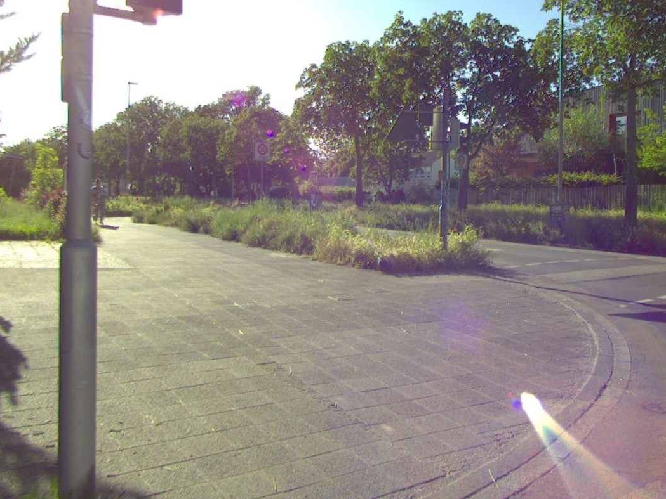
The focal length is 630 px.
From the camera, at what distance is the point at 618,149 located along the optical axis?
32373mm

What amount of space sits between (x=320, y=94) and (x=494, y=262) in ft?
76.7

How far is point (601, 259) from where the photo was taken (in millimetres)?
14288

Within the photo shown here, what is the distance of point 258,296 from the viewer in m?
8.54

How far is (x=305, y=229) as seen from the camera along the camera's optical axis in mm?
14875

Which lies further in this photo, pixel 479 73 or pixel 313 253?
pixel 479 73

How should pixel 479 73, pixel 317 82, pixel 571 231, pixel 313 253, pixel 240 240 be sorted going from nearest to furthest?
pixel 313 253 → pixel 240 240 → pixel 571 231 → pixel 479 73 → pixel 317 82

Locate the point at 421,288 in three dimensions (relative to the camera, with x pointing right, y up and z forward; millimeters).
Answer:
(1338, -556, 9512)

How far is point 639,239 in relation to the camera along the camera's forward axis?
18.4m

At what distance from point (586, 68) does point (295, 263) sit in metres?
15.4

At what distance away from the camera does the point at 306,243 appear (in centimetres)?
1469

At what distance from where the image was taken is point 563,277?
37.1ft

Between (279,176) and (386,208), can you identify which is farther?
(279,176)

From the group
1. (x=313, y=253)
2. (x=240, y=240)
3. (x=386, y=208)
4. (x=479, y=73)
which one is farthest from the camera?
(x=386, y=208)

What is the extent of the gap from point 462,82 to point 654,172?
546 inches

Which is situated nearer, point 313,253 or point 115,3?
point 115,3

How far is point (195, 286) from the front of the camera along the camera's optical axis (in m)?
9.11

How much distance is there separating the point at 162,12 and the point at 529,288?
819 centimetres

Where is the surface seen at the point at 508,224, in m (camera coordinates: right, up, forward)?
(6.17, 0.85, 22.07)

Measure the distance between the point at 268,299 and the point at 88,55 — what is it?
18.8 ft

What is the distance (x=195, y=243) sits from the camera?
600 inches

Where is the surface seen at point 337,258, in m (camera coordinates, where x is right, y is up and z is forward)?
(0.10, -0.17, 12.82)

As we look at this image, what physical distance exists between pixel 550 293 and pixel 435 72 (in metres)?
20.3
